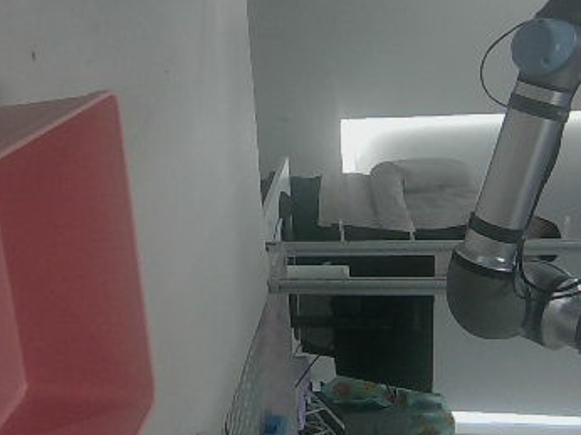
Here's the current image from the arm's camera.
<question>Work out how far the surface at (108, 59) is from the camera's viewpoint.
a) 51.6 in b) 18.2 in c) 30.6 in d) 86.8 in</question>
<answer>c</answer>
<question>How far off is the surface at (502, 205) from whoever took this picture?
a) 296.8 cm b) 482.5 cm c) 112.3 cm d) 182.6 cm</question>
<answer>c</answer>
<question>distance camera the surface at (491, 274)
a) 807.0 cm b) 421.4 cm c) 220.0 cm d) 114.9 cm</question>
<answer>d</answer>
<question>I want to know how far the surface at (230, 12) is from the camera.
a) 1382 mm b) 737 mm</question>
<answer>a</answer>
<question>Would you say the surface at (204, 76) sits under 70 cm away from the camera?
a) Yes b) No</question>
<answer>b</answer>
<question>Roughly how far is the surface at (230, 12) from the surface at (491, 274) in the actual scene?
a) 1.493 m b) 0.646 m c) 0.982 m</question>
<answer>b</answer>
